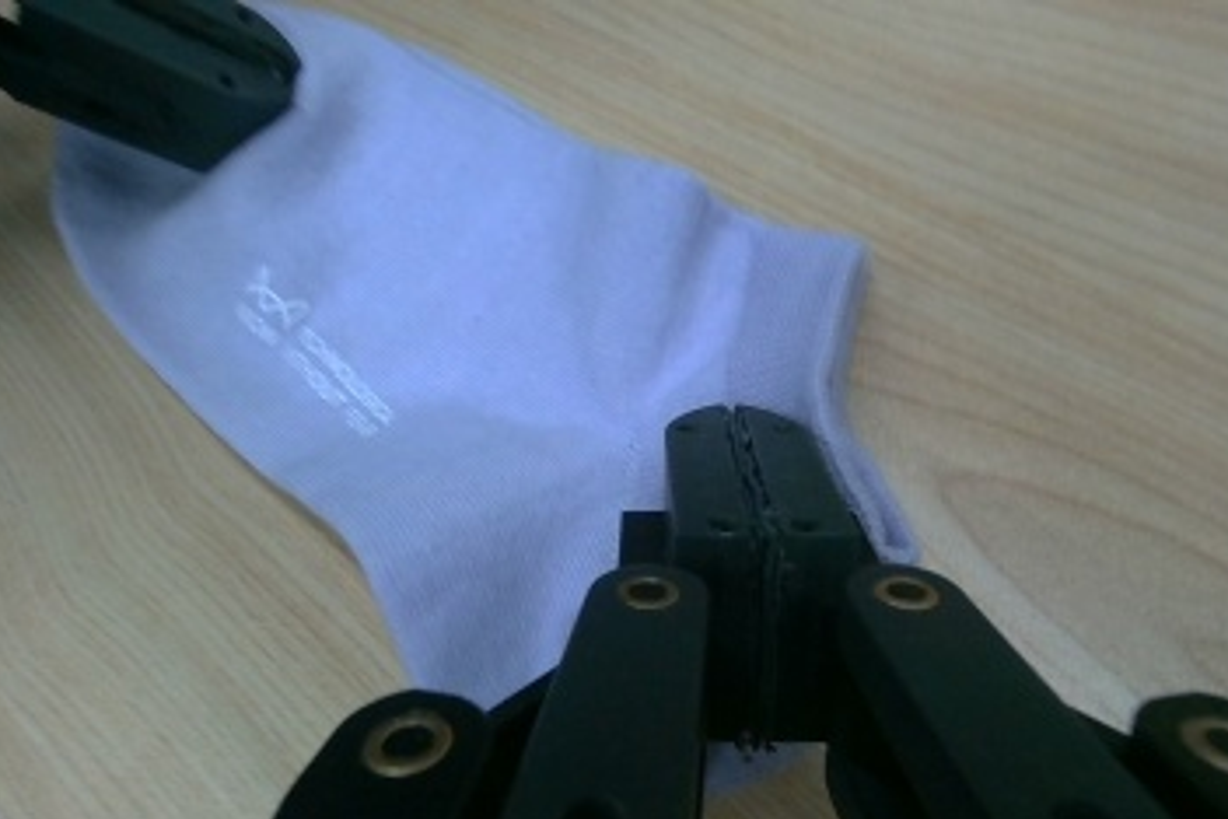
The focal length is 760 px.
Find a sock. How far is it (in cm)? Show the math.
Position in the image: (446, 292)
Opposite edges: (302, 498), (688, 174)
Size in pixels = √((688 − 302)² + (498 − 174)²) = 504 px
Actual size ≈ 7.9 cm
Distance from the camera = focal length × actual size ÷ size in pixels = 760 × 7.9 ÷ 504 = 11.9 cm
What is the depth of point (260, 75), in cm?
14.1
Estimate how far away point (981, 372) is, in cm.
12.4
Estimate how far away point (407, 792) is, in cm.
5.1
